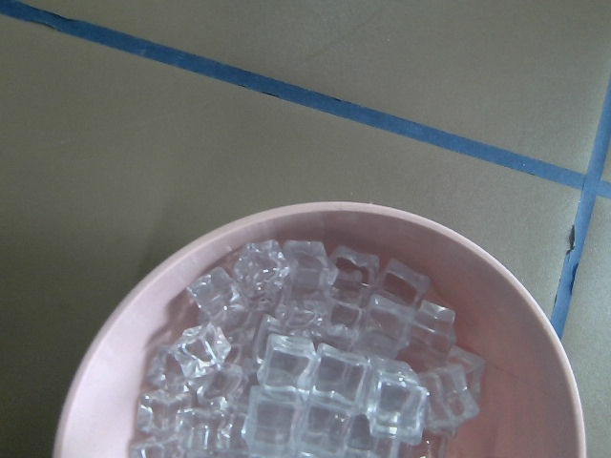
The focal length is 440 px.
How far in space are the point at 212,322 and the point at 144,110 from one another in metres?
0.13

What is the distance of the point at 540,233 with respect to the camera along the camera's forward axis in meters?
0.28

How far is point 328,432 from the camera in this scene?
20.6 centimetres

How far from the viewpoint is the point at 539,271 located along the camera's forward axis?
278 millimetres

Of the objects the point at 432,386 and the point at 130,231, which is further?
the point at 130,231

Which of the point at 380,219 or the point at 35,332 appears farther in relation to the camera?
the point at 35,332

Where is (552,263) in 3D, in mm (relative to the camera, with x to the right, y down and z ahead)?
(156, 23, 280)

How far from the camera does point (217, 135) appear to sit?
26.0 centimetres

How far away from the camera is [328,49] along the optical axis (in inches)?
10.55

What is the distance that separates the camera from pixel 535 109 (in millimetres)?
280

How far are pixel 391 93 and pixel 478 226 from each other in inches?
3.89

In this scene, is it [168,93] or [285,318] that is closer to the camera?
[285,318]

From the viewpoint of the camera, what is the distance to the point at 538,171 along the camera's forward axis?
0.28m

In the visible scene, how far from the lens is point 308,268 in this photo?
21.3 cm

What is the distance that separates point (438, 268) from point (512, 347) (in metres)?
0.05

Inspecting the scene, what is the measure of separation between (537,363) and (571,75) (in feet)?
0.64

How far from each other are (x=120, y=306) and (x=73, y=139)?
0.14 m

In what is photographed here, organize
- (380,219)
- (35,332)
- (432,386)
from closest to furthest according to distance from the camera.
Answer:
(380,219) → (432,386) → (35,332)

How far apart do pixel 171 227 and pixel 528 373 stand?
198 millimetres

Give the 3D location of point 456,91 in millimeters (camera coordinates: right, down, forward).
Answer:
(94, -85, 275)

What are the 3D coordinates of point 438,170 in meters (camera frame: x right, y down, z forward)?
(0.082, -0.035, 0.273)

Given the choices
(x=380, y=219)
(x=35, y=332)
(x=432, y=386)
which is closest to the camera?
(x=380, y=219)

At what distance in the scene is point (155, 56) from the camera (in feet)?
0.84
